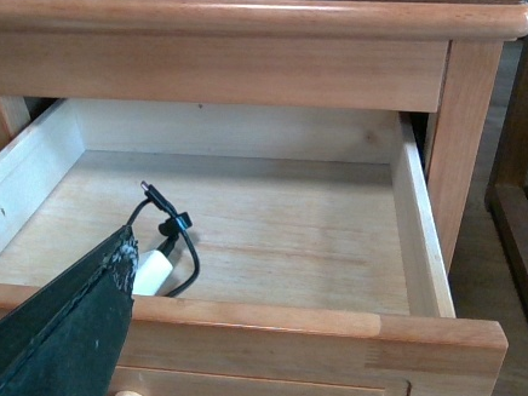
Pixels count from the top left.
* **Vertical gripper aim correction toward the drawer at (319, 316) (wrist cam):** down
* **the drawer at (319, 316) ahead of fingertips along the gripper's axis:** 2.9 inches
